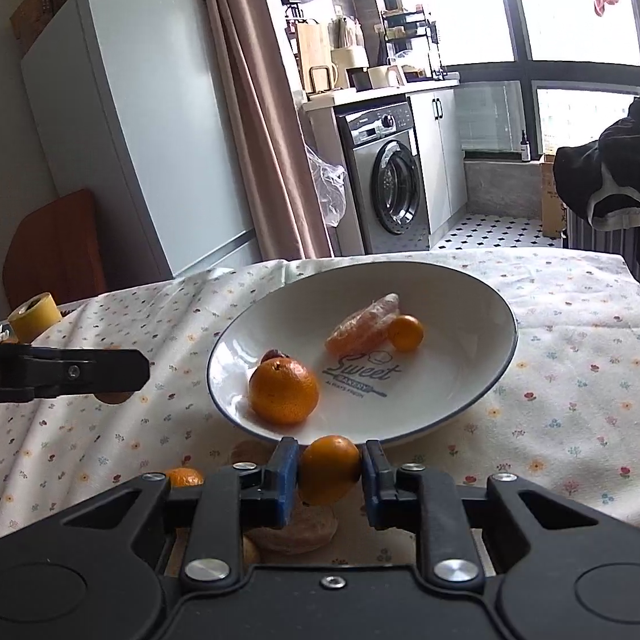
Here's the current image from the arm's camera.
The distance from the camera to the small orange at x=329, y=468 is 121 mm.
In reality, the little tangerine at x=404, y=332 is 25 mm wide.
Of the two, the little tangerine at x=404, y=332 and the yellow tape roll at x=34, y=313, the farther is the yellow tape roll.
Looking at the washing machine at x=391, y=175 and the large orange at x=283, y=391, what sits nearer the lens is the large orange.
